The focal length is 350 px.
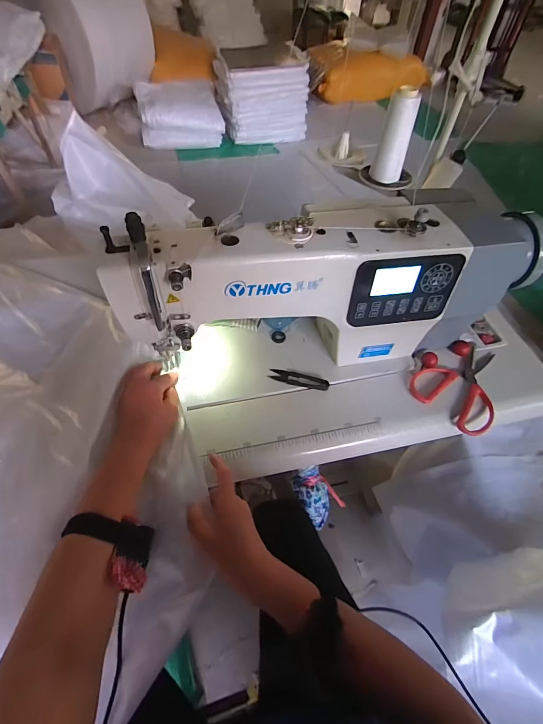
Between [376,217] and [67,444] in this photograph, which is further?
[376,217]

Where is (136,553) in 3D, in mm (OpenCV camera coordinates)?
(-155, 220, 406)

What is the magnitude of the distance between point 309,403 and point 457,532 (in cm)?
51.2

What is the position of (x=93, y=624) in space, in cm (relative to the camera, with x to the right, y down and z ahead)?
(-16.3, 24.1, 32.4)

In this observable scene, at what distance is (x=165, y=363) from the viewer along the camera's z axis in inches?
22.90

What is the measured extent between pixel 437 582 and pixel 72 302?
0.99 metres

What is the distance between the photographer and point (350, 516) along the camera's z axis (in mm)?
1169

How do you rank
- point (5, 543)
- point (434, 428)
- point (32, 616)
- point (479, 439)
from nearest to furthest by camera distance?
point (32, 616) < point (5, 543) < point (434, 428) < point (479, 439)

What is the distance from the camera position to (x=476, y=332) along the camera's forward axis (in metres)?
0.69

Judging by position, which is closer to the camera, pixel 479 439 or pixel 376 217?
pixel 376 217

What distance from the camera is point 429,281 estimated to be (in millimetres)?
479

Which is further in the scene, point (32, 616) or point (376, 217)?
point (376, 217)

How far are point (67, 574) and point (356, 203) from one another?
0.57m

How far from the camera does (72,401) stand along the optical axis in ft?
1.59

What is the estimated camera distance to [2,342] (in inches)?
22.29

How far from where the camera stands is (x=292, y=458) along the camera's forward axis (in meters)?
0.52

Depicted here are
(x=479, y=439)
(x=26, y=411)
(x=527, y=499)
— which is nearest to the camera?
(x=26, y=411)

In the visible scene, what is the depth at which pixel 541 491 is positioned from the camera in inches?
27.90

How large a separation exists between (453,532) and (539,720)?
30.0cm

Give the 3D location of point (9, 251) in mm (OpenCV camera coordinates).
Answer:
(-996, -420, 1342)

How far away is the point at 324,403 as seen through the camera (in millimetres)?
560

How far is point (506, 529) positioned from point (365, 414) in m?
0.41

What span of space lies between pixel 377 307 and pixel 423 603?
71.1 cm
